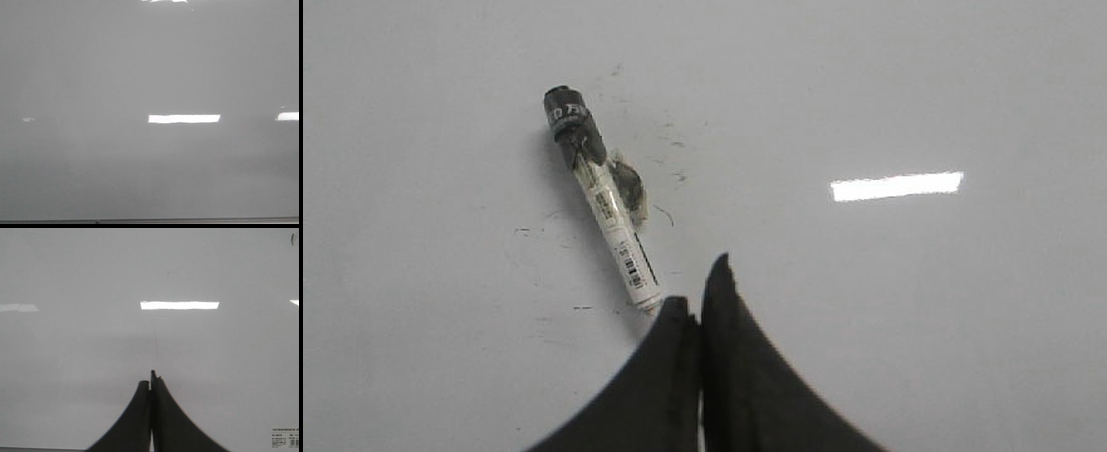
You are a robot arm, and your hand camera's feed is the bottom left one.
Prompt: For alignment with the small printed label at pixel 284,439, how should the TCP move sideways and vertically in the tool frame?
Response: 18.0 centimetres to the right and 17.1 centimetres down, then it's aligned.

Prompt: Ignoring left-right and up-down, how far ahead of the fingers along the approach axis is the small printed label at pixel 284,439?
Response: Something like 14.6 centimetres.

